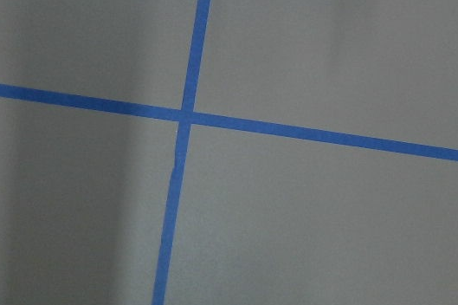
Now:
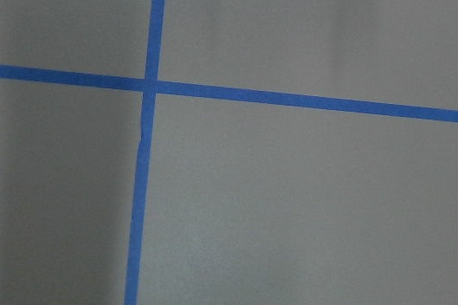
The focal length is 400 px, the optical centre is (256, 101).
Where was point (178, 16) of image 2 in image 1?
[216, 52]
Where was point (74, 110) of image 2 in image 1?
[112, 136]
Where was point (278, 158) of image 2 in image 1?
[303, 189]
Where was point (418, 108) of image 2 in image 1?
[437, 148]
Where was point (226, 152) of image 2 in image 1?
[254, 183]
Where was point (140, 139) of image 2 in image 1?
[173, 166]
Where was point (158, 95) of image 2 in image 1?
[193, 126]
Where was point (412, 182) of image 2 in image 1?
[427, 217]
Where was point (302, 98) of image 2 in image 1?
[329, 134]
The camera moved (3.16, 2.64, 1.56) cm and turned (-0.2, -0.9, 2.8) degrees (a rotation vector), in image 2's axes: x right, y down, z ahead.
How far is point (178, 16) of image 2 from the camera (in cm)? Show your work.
Same point in image 1: (216, 52)
Lens distortion: small
Corrected for the turn = (216, 52) rotated by (0.2, 0.9, -2.8) degrees = (220, 53)
Shift in x = 220 - 178 = 42 px
Pixels from centre = 220 - 256 = -36 px
Depth = (focal length * move right - pixels from centre * move ahead) / shift = (400 * 3.16 - (-36) * 1.56) / 42 = (1264 - (-56.16)) / 42 = 1320.16 / 42 = 31.4 cm
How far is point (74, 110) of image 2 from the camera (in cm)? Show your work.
Same point in image 1: (112, 136)
Lens distortion: small
Corrected for the turn = (112, 136) rotated by (0.2, 0.9, -2.8) degrees = (121, 141)
Shift in x = 121 - 74 = 47 px
Pixels from centre = 121 - 256 = -135 px
Depth = (focal length * move right - pixels from centre * move ahead) / shift = (400 * 3.16 - (-135) * 1.56) / 47 = (1264 - (-210.6)) / 47 = 1474.6 / 47 = 31.4 cm
